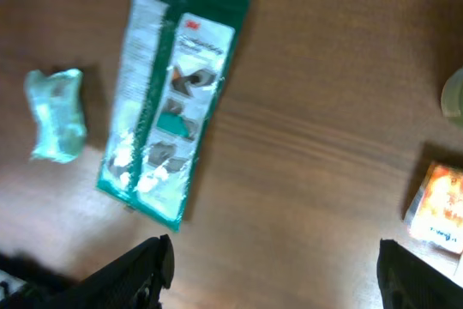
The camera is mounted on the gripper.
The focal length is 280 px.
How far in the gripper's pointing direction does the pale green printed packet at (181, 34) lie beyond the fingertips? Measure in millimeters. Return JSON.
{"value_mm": 258}
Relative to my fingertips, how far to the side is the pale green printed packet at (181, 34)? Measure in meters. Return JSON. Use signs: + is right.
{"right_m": -0.096}
